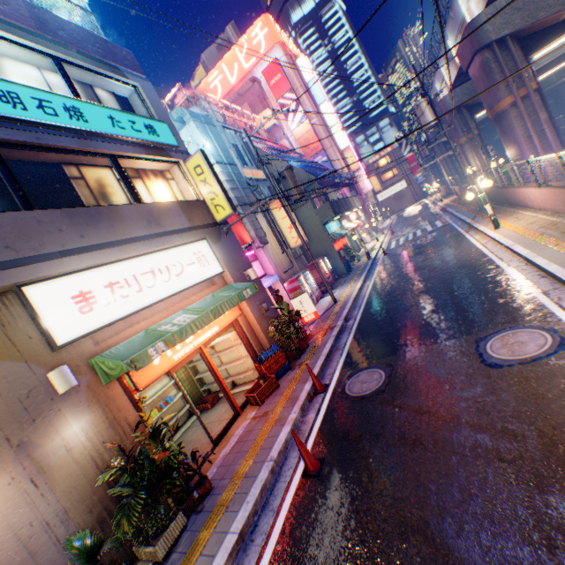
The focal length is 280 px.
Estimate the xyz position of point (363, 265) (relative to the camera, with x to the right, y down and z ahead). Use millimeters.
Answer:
(6054, -1290, 21172)

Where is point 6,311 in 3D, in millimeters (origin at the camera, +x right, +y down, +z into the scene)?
(-4887, 508, 5004)

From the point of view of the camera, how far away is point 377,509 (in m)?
3.94

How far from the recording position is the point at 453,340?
6.77 meters

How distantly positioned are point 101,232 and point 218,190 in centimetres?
459

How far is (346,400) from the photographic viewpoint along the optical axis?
6.72m

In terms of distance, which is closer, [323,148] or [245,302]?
[245,302]

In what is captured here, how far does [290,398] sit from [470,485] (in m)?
4.70

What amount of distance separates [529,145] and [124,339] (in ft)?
67.6

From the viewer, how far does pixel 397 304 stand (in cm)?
1083

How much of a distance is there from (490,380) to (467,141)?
2968 cm

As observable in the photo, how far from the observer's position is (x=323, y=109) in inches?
1567

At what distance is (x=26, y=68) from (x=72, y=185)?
3514 mm

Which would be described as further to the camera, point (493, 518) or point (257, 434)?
point (257, 434)

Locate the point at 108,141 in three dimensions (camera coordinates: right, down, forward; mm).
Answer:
(-4923, -3976, 7977)

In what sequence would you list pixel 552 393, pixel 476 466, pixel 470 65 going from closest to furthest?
pixel 476 466, pixel 552 393, pixel 470 65

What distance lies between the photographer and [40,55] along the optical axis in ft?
25.0

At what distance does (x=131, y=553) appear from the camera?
5.05m

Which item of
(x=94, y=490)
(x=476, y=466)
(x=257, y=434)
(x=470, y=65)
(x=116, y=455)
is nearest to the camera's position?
(x=476, y=466)

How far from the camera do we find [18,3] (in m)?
7.35

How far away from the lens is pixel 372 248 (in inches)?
1075

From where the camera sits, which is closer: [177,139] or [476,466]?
[476,466]

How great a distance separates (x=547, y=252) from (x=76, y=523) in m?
12.4
